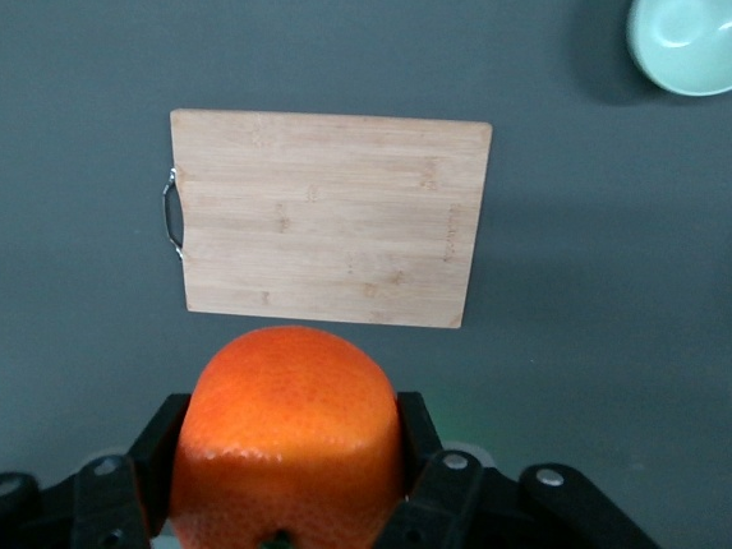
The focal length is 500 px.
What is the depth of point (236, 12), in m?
0.48
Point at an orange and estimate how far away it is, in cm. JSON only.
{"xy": [288, 452], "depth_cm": 11.5}
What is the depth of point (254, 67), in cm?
50.1
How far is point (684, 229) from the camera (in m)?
0.54
